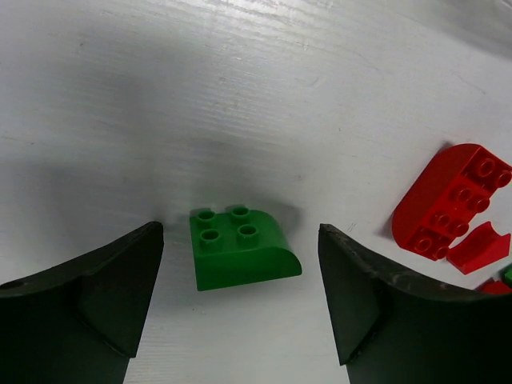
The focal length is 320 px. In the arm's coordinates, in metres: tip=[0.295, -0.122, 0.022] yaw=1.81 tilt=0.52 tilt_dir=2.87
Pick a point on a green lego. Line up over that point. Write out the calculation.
Green lego: at (241, 247)
Going straight down, the gripper lands at: (238, 230)
Error right in the image ≈ -0.003 m
Error up in the image ≈ 0.004 m
Image right, in the arm's axes = (cos(yaw), sin(yaw)) = (cos(1.81), sin(1.81)) = (-0.237, 0.972)
Image up, in the arm's axes = (-sin(yaw), cos(yaw)) = (-0.972, -0.237)
Move = error right × image right + error up × image up = -0.003 × (-0.237, 0.972) + 0.004 × (-0.972, -0.237) = (-0.003, -0.004) m
New position = tip + move = (0.295, -0.122) + (-0.003, -0.004) = (0.292, -0.126) m
Length of the move = √((-0.003)² + (-0.004)²) = 0.005 m
Lined up before the move (within 0.02 m)? 0.005 < 0.02, so yes
